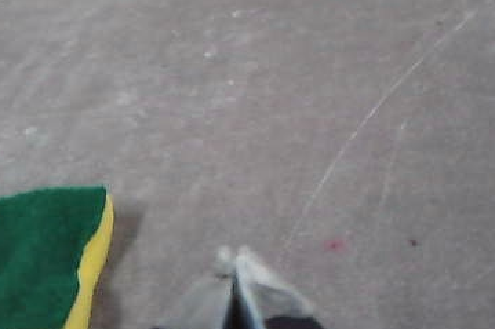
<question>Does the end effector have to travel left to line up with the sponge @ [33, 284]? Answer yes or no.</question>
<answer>Yes</answer>
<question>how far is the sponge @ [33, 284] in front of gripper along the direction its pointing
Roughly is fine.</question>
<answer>5 inches.</answer>
